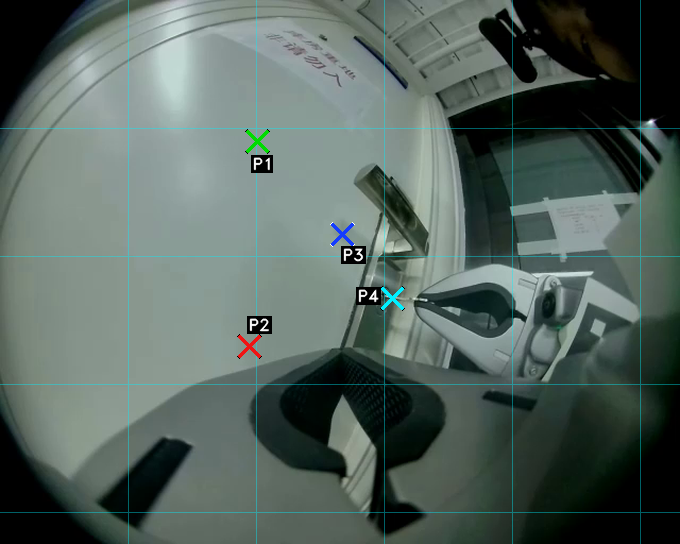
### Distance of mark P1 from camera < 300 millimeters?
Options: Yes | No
Yes

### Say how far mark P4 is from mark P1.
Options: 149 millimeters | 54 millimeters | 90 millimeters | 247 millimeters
247 millimeters

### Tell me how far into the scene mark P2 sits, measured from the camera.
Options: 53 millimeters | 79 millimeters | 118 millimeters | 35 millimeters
118 millimeters

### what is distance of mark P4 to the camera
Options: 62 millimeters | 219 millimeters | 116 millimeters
219 millimeters

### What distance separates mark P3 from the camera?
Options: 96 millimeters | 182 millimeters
182 millimeters

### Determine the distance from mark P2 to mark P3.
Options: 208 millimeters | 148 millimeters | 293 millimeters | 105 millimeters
148 millimeters

